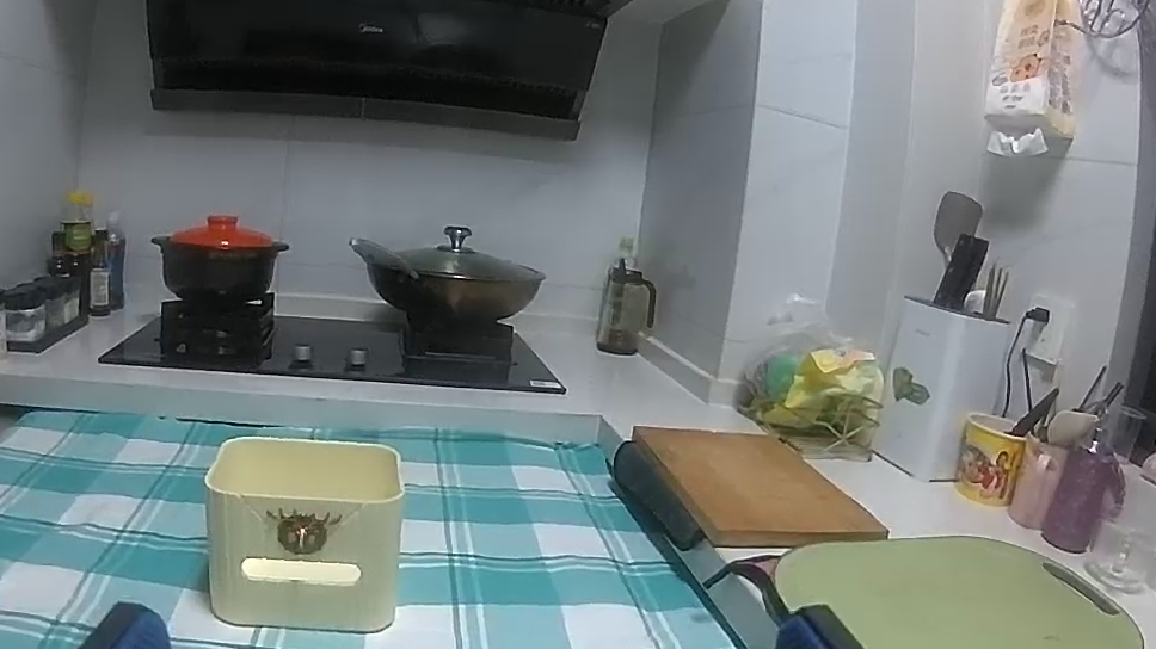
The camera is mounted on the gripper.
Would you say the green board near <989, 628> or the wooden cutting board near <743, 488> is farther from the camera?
the wooden cutting board
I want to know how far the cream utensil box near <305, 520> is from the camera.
approx. 56 centimetres
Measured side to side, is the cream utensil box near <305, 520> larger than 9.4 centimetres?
yes
